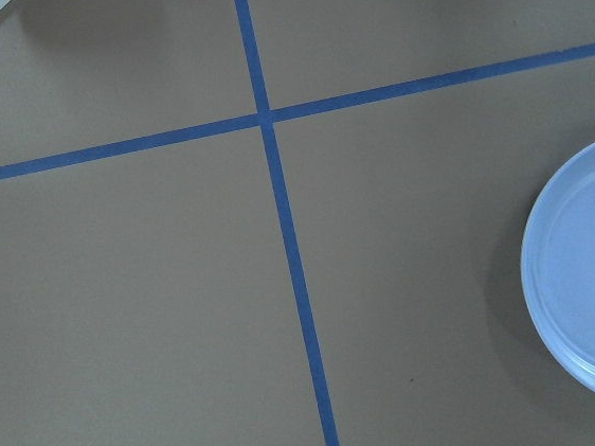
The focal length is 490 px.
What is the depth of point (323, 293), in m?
0.37
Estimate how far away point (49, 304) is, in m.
0.38
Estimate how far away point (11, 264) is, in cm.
37.8
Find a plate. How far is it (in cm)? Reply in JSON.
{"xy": [580, 265], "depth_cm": 36.7}
